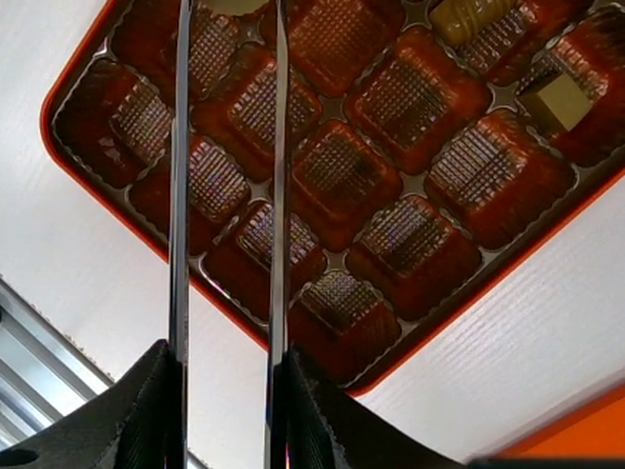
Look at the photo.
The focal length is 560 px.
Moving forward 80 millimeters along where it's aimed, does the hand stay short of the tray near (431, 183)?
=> Yes
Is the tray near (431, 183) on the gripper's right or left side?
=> right
